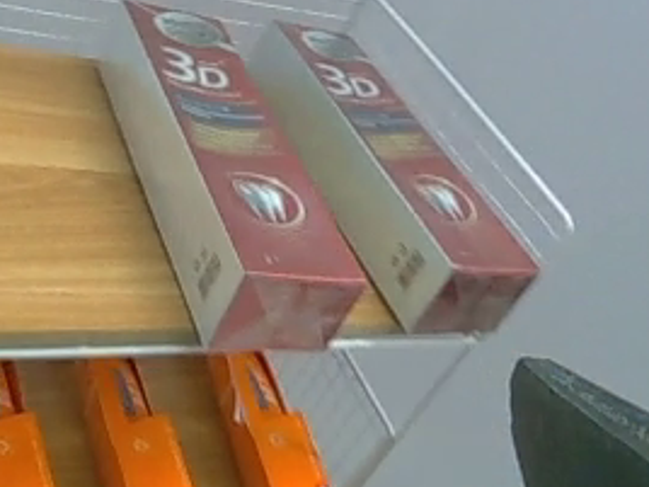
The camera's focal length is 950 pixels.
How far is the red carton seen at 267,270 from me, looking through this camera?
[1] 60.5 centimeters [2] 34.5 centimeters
[2]
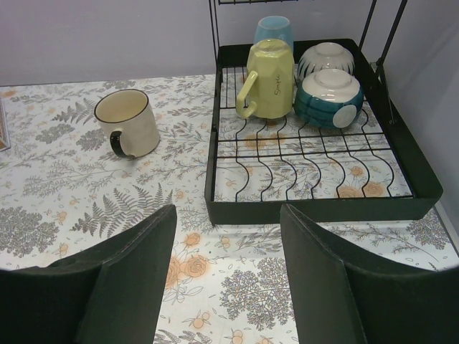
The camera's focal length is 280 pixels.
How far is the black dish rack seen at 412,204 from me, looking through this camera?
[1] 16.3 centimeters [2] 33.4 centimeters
[2]
